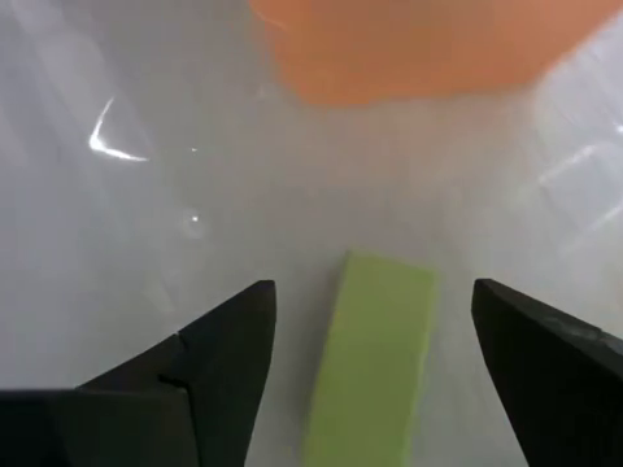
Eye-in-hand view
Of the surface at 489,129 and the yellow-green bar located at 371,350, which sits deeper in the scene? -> the surface at 489,129
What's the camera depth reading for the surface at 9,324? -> approx. 13.5 cm
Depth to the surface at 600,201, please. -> approx. 14.8 cm
